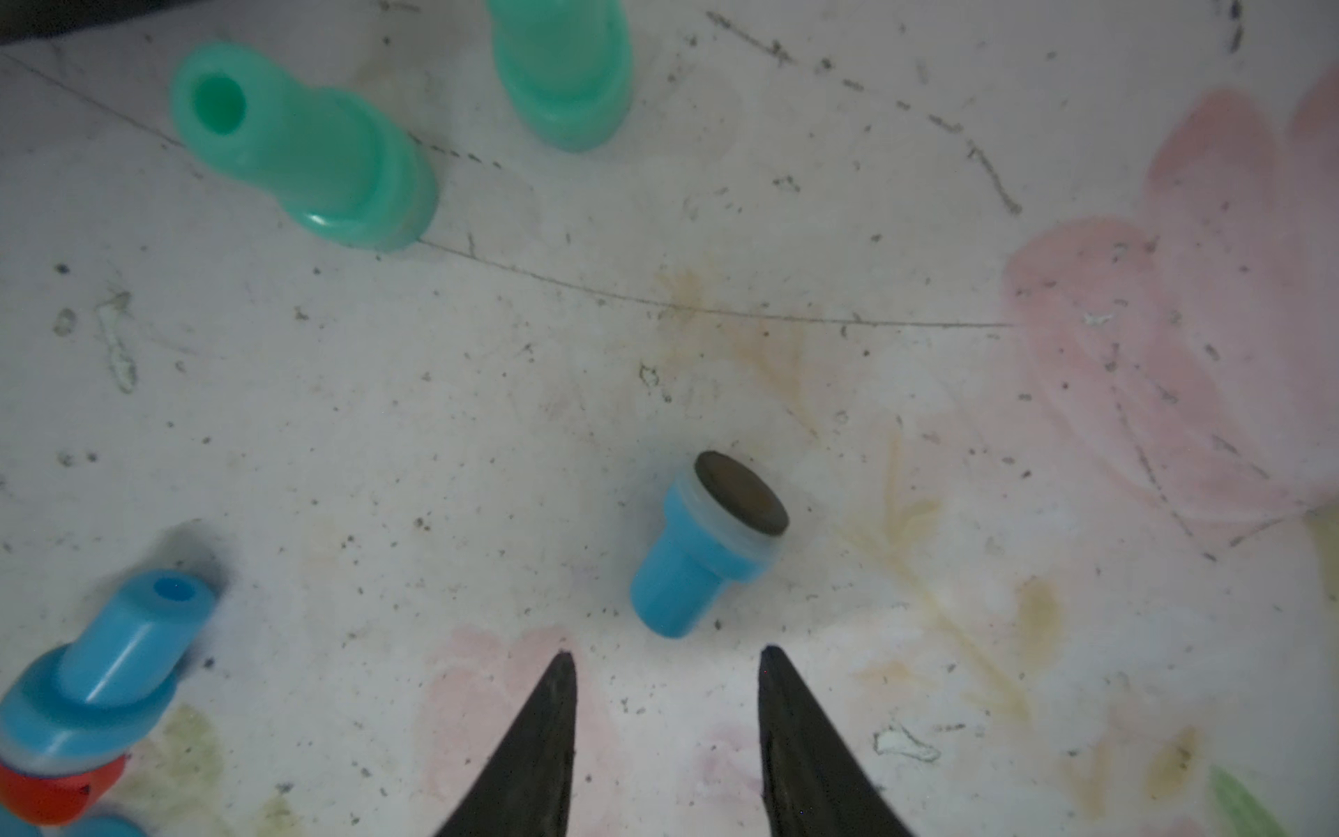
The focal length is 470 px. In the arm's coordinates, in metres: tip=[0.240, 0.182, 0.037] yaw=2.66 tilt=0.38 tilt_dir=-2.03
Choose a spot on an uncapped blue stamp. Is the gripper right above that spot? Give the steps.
Uncapped blue stamp: at (706, 547)
Where the gripper would land: (666, 652)
Offset right in the image ~ 0.008 m
Offset up in the image ~ 0.026 m
Image right, in the arm's axes = (cos(yaw), sin(yaw)) = (cos(2.66), sin(2.66)) = (-0.886, 0.463)
Image up, in the arm's axes = (-sin(yaw), cos(yaw)) = (-0.463, -0.886)
Move = offset right * image right + offset up * image up = 0.008 * (-0.886, 0.463) + 0.026 * (-0.463, -0.886) = (-0.019, -0.019) m
Target = tip + move = (0.240, 0.182) + (-0.019, -0.019) = (0.221, 0.163) m
Length of the move = sqrt((-0.019)**2 + (-0.019)**2) = 0.027 m
Lined up (within 0.02 m)? 0.027 >= 0.02, so no
